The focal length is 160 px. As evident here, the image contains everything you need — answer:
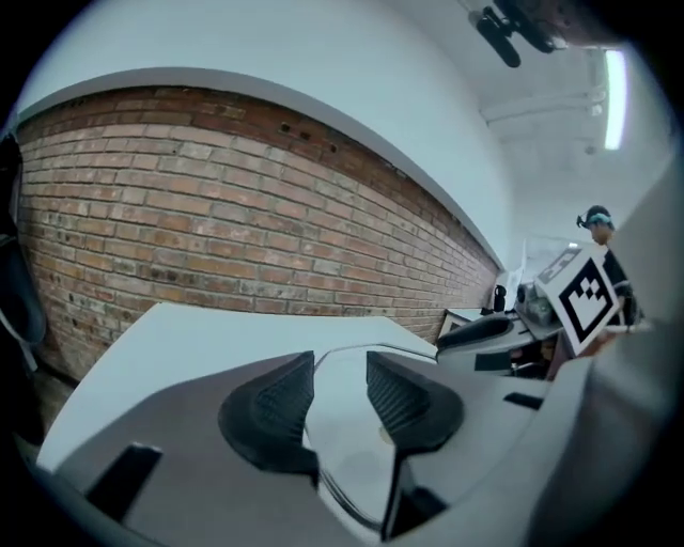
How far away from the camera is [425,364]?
6.7cm

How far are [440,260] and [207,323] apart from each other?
129.2 centimetres

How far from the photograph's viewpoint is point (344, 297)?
0.719 m

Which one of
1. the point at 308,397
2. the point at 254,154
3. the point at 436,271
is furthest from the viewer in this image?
the point at 436,271

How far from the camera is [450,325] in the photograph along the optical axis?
4.058ft

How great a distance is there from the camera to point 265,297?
0.556 m

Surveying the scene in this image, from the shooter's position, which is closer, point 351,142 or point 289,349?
point 289,349

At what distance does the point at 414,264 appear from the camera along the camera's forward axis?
2.984ft

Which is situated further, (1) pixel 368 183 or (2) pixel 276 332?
(1) pixel 368 183

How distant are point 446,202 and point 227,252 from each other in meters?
1.138

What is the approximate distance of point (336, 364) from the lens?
323 mm

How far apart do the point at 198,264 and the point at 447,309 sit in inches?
66.16

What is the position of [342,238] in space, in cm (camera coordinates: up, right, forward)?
(14.6, 0.4, 65.4)

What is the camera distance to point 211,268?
1.481 ft

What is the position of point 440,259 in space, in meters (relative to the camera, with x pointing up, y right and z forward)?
(0.110, 0.711, 1.054)

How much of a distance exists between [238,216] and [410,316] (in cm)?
107.9

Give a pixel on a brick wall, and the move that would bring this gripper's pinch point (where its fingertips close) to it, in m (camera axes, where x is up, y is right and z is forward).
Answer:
(215, 215), offset (0.244, -0.413, 0.318)

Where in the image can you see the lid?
(343,450)

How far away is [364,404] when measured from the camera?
0.233 meters
